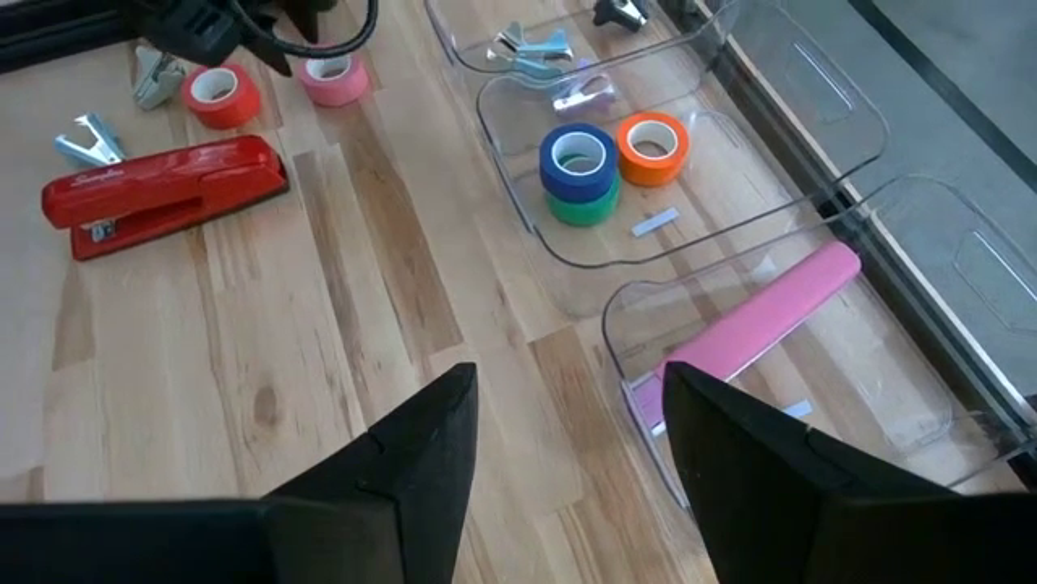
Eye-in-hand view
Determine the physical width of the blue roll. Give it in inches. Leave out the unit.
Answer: 2.3
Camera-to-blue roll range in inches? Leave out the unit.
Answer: 16.7
